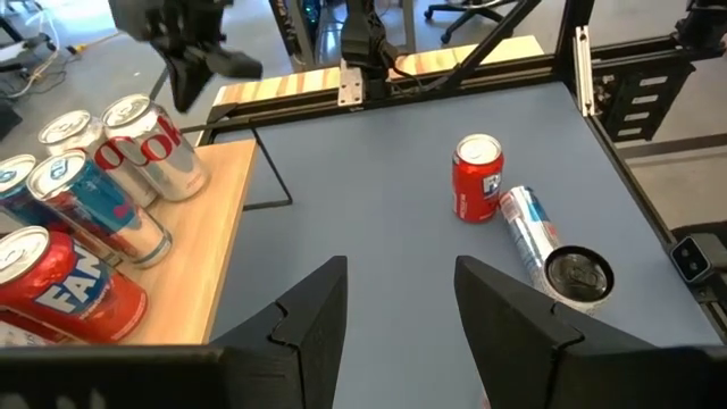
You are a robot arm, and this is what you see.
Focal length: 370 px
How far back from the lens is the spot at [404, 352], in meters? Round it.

0.44 m.

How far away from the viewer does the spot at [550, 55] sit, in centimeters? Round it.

73 cm.

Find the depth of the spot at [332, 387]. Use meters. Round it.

0.09 m.

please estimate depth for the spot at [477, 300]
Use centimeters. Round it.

9 cm.

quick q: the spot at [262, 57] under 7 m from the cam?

Yes.

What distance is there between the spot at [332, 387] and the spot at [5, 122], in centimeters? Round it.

370 cm.

